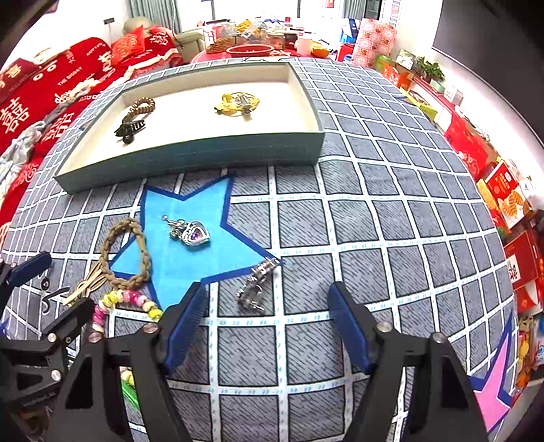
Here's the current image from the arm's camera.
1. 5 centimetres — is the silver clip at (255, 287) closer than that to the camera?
no
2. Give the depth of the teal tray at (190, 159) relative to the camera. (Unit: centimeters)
15.7 centimetres
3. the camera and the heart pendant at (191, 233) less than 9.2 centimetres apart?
no
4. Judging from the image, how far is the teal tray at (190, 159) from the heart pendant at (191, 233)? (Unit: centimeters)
6.4 centimetres
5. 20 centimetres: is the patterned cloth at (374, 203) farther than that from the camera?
no
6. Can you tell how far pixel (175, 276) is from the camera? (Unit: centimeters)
12.7 centimetres
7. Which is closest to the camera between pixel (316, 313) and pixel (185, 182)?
pixel (316, 313)
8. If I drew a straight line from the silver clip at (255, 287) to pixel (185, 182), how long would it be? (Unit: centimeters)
10.7 centimetres
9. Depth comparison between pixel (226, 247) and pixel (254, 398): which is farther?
pixel (226, 247)
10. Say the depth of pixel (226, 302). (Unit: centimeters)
11.9 centimetres
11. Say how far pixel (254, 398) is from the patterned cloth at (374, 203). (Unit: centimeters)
16.4 centimetres
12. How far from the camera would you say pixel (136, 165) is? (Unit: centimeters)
15.3 centimetres
